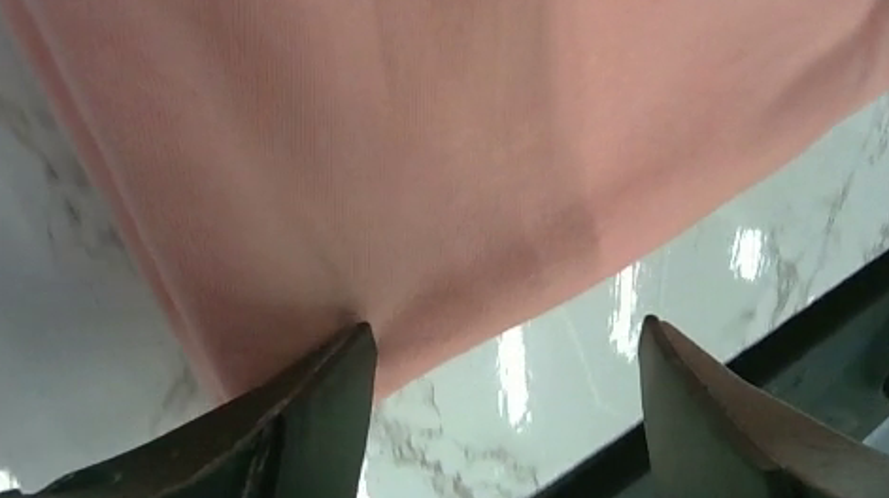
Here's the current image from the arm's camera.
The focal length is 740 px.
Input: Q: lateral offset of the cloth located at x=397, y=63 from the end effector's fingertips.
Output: left 18 millimeters
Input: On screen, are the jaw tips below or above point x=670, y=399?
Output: above
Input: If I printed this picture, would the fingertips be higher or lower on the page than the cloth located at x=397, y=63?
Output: lower
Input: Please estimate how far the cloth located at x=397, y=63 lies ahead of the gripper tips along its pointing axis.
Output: around 28 millimeters
